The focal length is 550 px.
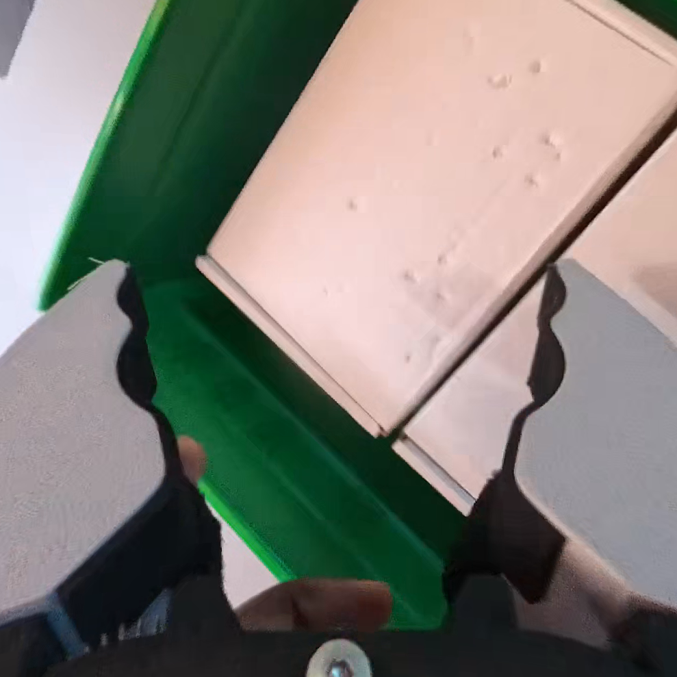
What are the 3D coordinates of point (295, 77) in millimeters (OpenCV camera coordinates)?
(-18, -111, 225)

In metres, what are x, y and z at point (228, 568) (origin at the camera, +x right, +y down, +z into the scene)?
(-0.064, 0.132, 0.332)

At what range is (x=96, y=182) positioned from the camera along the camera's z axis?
0.627 feet

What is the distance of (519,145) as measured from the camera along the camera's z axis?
0.552 feet

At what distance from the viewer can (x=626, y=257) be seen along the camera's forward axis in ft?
0.53

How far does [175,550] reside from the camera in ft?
0.25

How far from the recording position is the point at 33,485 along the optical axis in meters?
0.07

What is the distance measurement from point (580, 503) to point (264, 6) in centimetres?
19.1

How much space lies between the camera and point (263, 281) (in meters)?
0.22

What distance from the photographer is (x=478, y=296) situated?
182 millimetres

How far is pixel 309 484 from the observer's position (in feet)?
0.69

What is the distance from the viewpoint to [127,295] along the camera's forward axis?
11.4cm

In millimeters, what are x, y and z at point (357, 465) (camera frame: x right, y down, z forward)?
(8, 51, 228)
